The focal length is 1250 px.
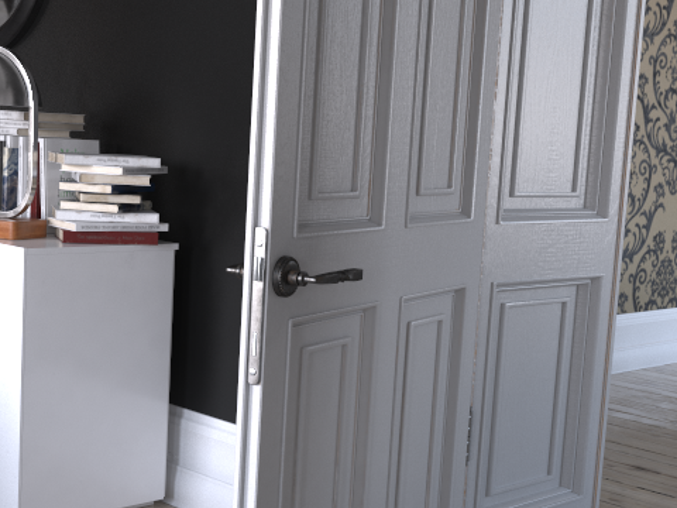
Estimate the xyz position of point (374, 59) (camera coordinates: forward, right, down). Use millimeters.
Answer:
(2663, 75, -408)

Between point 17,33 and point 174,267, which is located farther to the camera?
point 17,33

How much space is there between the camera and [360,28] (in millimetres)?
2598

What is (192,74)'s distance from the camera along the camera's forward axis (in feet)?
13.3

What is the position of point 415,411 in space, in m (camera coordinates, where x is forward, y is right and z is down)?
(3.03, 0.19, 0.38)

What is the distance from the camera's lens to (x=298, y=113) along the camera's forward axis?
7.79 ft

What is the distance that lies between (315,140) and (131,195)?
1.51 metres

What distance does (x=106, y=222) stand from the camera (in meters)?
3.87

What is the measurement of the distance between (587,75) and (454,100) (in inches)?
28.7

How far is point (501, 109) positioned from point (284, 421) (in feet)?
4.03

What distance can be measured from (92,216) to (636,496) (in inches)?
88.2

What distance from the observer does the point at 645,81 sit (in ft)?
23.0

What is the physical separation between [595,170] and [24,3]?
223 cm

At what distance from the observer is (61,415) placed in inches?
147

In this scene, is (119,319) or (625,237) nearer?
(119,319)

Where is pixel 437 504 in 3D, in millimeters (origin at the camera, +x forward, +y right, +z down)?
(3211, 256, 645)

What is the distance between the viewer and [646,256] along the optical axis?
7.23 m

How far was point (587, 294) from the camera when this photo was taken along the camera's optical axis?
373 cm

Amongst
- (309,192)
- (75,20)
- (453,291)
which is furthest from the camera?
(75,20)

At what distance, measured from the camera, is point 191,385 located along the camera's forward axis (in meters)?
4.10

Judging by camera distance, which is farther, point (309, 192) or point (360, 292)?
point (360, 292)

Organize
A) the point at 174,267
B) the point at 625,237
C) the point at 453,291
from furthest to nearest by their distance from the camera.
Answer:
the point at 625,237 → the point at 174,267 → the point at 453,291

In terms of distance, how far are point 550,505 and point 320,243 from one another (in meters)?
1.55
